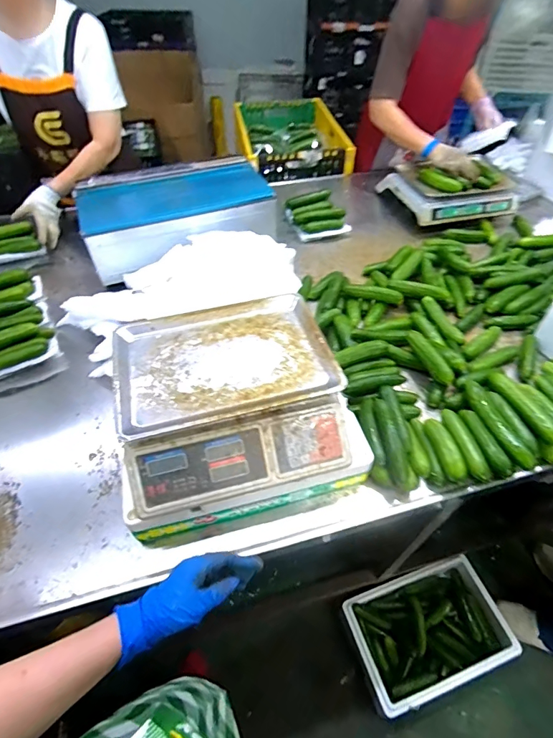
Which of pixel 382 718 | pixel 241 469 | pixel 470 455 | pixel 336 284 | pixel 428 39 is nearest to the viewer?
pixel 241 469

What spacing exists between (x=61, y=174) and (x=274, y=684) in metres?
1.62

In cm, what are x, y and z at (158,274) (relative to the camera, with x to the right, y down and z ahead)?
(-30.6, -24.7, 104.5)

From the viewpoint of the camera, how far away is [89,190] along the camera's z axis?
3.566 ft

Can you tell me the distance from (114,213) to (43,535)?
32.03 inches

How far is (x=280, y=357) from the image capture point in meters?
0.67

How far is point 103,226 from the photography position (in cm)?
103.8

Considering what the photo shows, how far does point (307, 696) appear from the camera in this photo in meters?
1.17

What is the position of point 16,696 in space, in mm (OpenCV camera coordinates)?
(-231, 290, 357)

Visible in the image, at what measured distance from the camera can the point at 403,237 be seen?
4.264ft

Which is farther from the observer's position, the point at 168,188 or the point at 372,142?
the point at 372,142

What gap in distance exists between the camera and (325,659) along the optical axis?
1219 millimetres

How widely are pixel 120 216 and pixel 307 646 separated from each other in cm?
136.6

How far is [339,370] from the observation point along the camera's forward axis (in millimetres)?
623

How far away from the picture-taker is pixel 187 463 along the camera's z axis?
1.924 ft

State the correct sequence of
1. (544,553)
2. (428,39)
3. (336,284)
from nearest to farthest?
1. (336,284)
2. (428,39)
3. (544,553)

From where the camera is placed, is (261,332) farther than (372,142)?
No

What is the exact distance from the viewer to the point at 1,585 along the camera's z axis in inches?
23.60

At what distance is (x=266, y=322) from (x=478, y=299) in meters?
0.63

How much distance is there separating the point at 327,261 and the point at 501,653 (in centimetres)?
124.0

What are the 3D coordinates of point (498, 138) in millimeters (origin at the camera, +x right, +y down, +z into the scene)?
(781, -808, 1412)

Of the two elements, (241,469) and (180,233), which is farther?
(180,233)

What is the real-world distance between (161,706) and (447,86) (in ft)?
5.98
